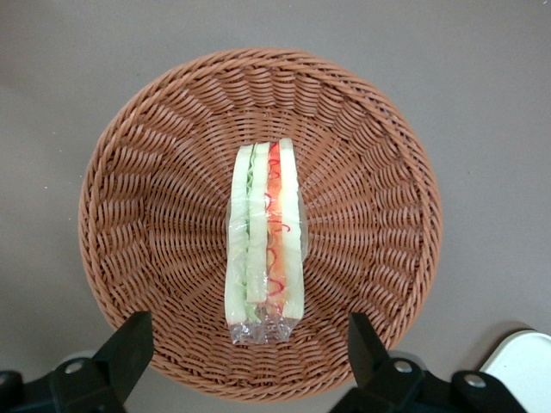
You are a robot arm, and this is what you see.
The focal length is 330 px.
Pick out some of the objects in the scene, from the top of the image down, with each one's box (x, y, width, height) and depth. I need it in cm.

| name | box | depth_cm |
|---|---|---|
| brown wicker basket | [79, 48, 362, 353] | 30.7 |
| wrapped sandwich | [225, 139, 82, 204] | 22.5 |
| white plastic object | [480, 330, 71, 83] | 34.4 |

